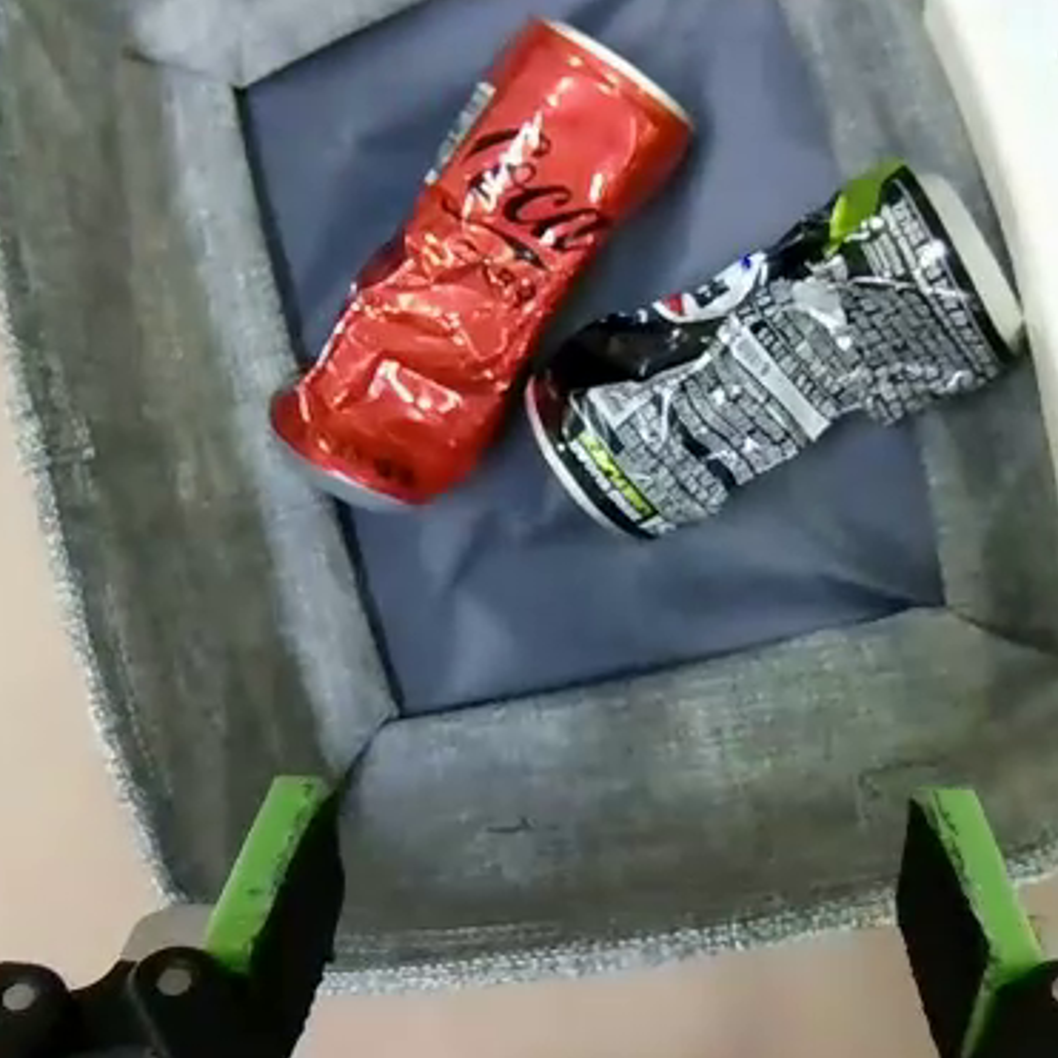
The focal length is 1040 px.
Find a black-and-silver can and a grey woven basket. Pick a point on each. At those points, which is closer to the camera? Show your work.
Black-and-silver can: at (779, 357), depth ≈ 22.3 cm
Grey woven basket: at (152, 369), depth ≈ 26.9 cm
Comparison: 22.3 < 26.9
Closer to the camera: black-and-silver can
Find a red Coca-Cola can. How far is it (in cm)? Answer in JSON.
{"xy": [474, 260], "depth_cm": 23.7}
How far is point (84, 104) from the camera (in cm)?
25.5
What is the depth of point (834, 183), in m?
0.25
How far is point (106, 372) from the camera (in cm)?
25.0
